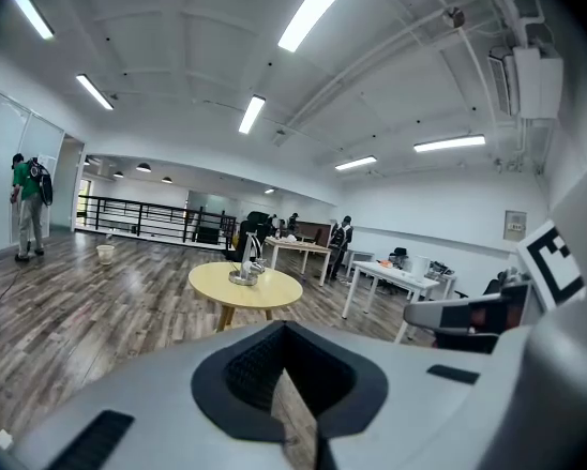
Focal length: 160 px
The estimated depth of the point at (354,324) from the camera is 181.0 centimetres.
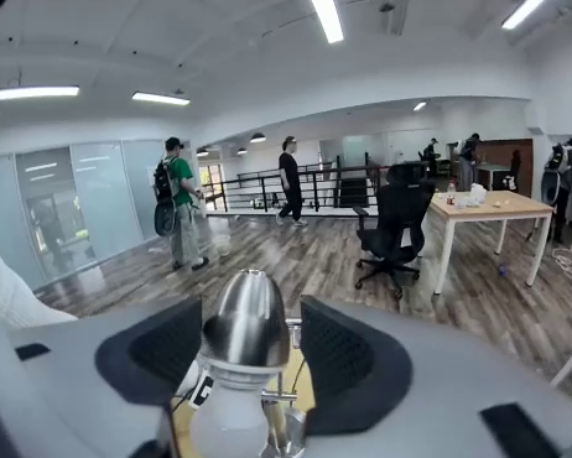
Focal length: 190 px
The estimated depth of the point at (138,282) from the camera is 205.1 centimetres.
